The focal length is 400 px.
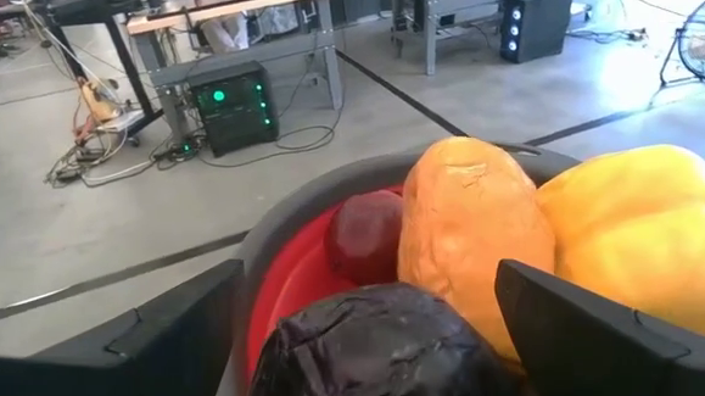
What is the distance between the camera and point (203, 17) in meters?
2.716

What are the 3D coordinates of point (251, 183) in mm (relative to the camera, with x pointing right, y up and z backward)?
(-634, 90, -2458)

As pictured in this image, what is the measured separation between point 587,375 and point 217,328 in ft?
0.246

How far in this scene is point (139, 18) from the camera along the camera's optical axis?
8.818ft

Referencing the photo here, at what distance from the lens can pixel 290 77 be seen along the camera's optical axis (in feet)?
10.975

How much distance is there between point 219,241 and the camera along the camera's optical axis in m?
2.001

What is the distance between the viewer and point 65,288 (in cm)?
184.4

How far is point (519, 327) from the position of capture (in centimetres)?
9.6

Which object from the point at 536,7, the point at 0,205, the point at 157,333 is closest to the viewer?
the point at 157,333

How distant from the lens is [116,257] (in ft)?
6.543

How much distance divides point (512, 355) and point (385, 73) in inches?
147.63

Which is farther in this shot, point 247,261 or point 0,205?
point 0,205

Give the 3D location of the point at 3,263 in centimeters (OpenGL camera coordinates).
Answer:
(-189.0, -35.5, -205.3)

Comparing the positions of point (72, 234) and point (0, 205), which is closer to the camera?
point (72, 234)

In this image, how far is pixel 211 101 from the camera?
276.6cm

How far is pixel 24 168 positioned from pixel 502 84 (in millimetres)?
3832

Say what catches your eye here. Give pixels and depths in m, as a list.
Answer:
- smooth red colander (297,272): 0.197 m

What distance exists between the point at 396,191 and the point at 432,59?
3622 mm
